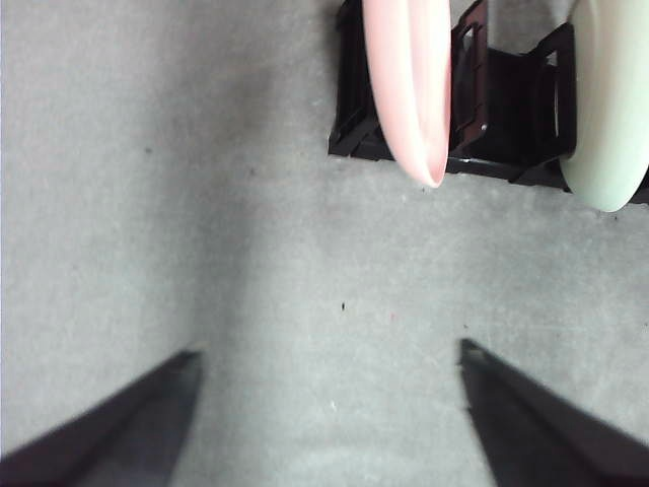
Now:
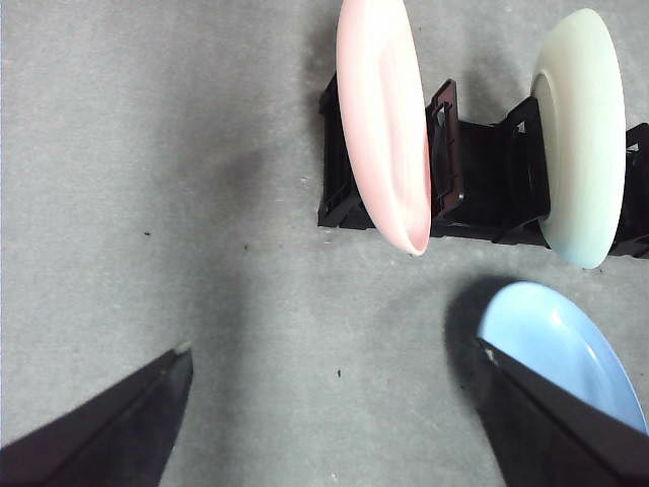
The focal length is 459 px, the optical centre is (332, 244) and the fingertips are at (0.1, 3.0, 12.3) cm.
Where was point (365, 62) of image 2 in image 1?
out of view
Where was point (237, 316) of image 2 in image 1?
[241, 242]
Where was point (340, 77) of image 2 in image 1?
out of view
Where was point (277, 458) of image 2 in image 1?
[278, 384]
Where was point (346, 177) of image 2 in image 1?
[362, 100]
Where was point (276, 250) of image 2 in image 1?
[283, 176]
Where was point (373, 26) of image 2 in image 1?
out of view
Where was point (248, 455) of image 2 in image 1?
[249, 380]
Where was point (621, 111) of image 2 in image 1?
out of view
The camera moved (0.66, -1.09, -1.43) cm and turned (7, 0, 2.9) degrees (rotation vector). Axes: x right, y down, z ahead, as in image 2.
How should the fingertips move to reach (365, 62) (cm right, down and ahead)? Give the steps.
Match in image 1: out of view, so can't triangulate
Depth by eye: about 25.8 cm
Right of the camera = (x - centre x) * depth / focal length = (365 - 332) * 25.8 / 459 = 1.9 cm
Down from the camera = (y - centre y) * depth / focal length = (62 - 244) * 25.8 / 459 = -10.2 cm
From the fingertips = (right, down, depth) - fingertips = (1.9, -10.2, 25.8) - (0.1, 3.0, 12.3) = (1.8, -13.2, 13.5) cm
Is that point where the fingertips would close? no
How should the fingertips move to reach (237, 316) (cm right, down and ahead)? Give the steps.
Match in image 1: (241, 242)
Lens distortion: small, but the parallax is too slight for a reliable depth
Depth by eye: about 34.9 cm
Right of the camera = (x - centre x) * depth / focal length = (237 - 332) * 34.9 / 459 = -7.2 cm
Down from the camera = (y - centre y) * depth / focal length = (316 - 244) * 34.9 / 459 = 5.5 cm
From the fingertips = (right, down, depth) - fingertips = (-7.2, 5.5, 34.9) - (0.1, 3.0, 12.3) = (-7.3, 2.5, 22.6) cm
Is that point where the fingertips would close? no
